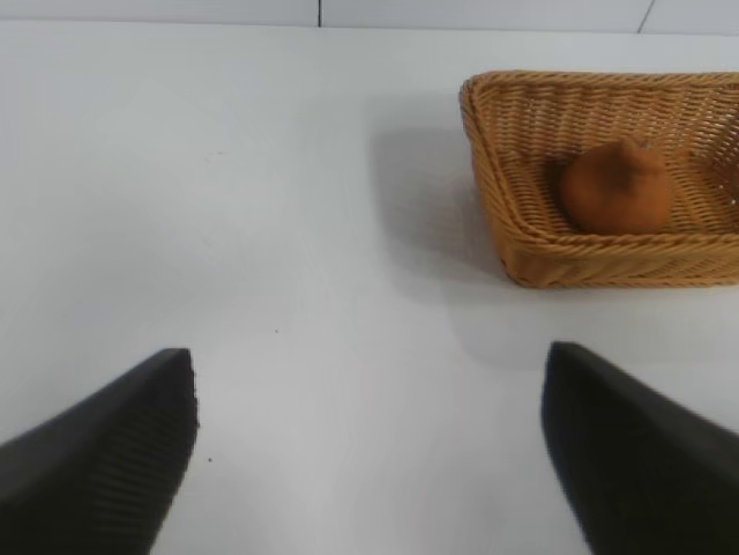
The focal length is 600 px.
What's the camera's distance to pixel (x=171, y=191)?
47.8 cm or so.
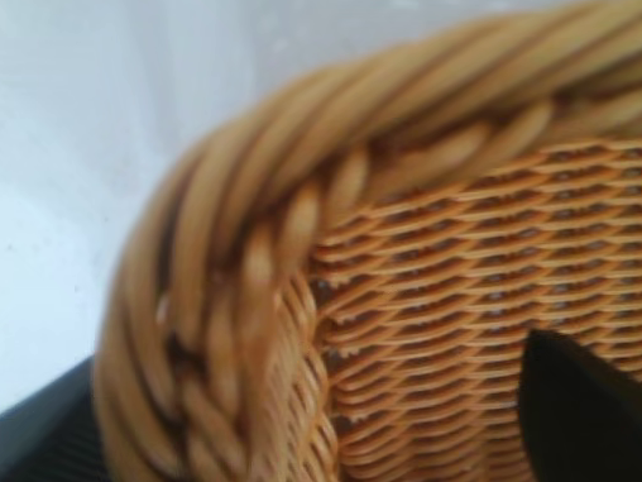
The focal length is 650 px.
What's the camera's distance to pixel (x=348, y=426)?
17.6 cm or so.
